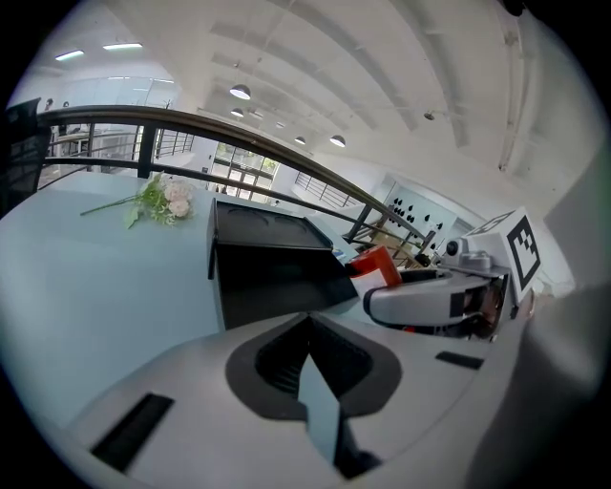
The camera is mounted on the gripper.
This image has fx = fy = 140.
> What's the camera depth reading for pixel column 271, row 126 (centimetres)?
Approximately 474.1 centimeters.
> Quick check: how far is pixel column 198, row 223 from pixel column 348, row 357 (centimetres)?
Approximately 38.1 centimeters.
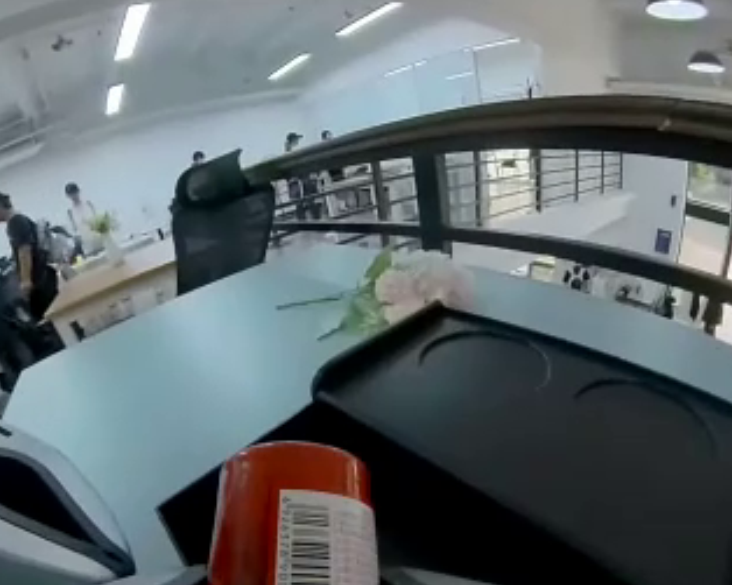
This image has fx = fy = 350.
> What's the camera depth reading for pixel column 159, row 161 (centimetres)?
Approximately 423.8 centimeters.
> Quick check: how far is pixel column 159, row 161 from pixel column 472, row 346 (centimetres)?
Approximately 517.3 centimeters.
